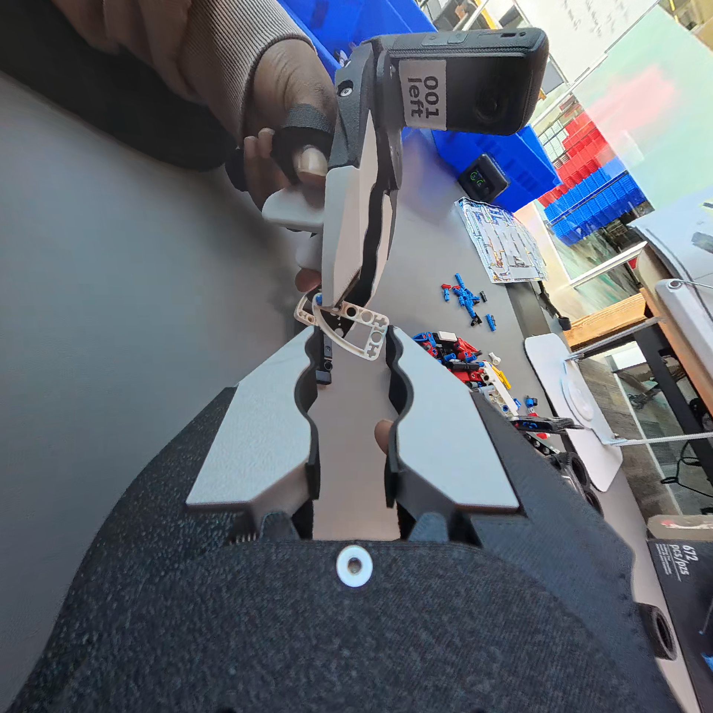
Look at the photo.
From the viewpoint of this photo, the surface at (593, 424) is 46 centimetres away.
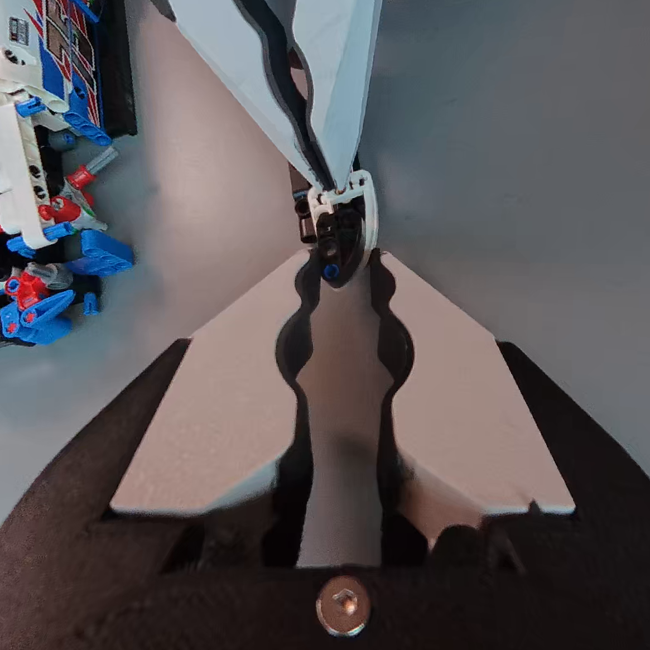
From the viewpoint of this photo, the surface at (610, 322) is 14 centimetres away.
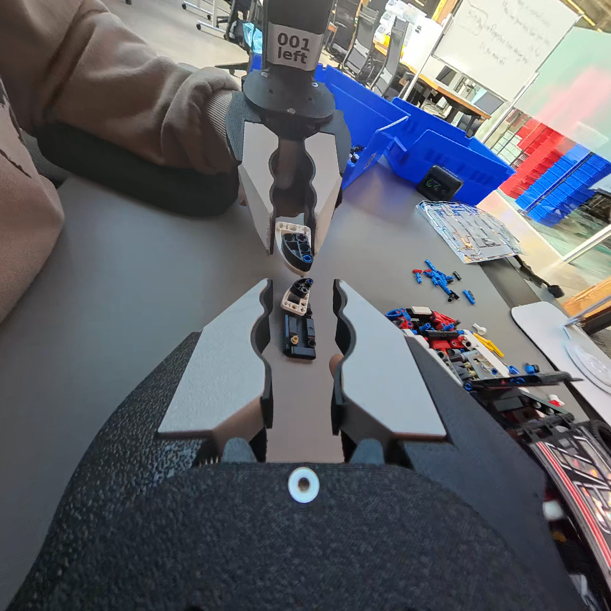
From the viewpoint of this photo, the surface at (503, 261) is 51 centimetres away.
